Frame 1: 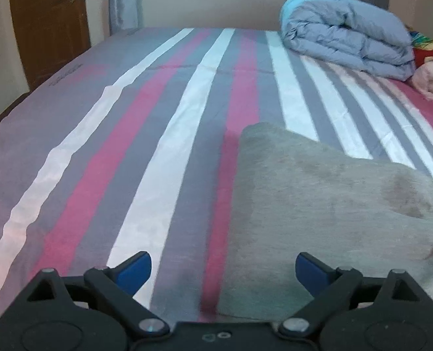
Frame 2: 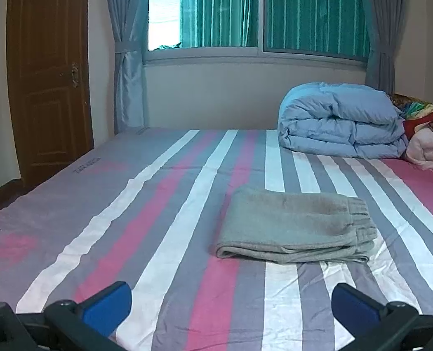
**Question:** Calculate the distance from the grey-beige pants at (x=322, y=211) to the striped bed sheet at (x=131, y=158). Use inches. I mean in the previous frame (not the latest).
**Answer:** Estimated: 10.5 in.

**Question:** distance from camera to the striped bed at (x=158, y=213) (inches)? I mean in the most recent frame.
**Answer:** It's roughly 28.3 in from the lens.

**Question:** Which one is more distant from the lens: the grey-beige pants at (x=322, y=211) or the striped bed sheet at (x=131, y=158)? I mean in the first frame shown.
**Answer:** The striped bed sheet is further.

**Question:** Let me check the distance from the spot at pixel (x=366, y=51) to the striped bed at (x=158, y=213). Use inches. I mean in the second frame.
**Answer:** It's about 78.2 in.

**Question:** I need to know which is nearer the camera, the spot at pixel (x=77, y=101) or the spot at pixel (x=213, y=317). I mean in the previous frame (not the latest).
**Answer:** The spot at pixel (x=213, y=317) is the nearer one.

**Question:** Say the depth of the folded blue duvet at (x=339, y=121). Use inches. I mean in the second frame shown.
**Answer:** Approximately 46.4 in.

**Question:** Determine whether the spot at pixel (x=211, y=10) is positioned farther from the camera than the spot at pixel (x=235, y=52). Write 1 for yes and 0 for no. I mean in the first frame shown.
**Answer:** 1

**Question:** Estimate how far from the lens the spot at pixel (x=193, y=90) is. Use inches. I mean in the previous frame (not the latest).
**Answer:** Roughly 20.0 in.

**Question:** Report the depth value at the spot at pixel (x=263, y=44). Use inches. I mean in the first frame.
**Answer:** Estimated at 33.6 in.

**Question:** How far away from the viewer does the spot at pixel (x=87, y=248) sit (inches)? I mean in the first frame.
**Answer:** I'd say 9.1 in.

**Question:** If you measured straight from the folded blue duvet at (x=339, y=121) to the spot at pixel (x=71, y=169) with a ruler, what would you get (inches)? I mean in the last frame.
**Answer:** About 43.2 in.

